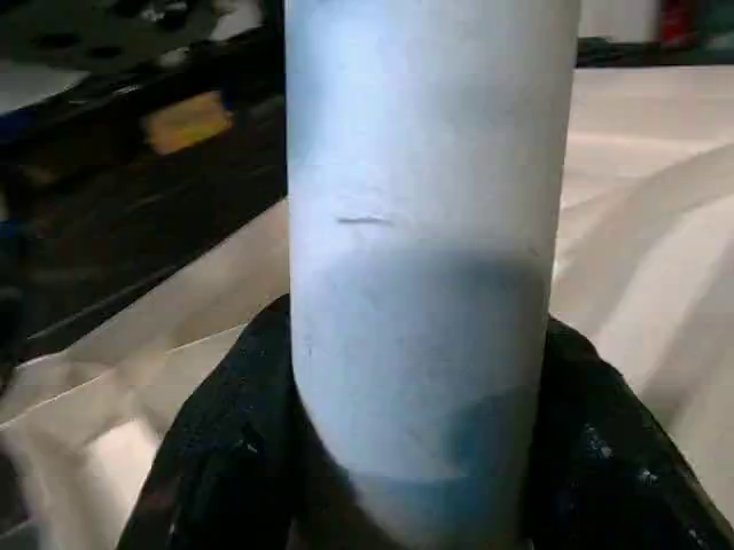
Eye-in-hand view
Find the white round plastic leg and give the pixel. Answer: column 430, row 172
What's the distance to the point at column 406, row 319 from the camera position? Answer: 6.4 centimeters
